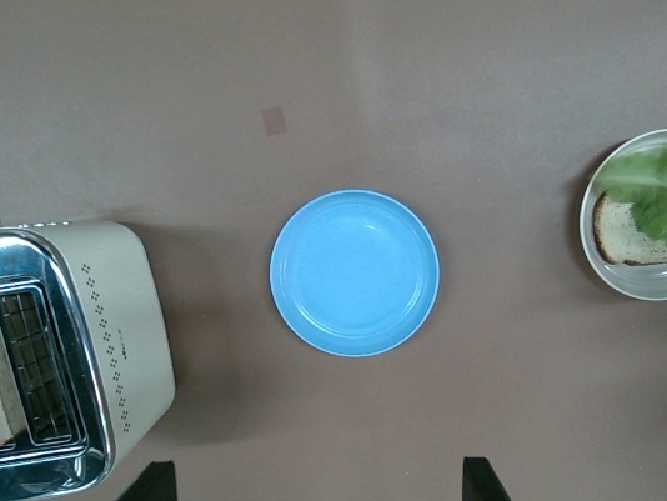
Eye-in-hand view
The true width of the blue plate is 0.20 metres.
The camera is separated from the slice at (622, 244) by 0.57 metres.
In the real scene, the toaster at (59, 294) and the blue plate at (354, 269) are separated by 0.31 metres, point to point.
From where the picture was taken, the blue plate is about 0.58 metres away.
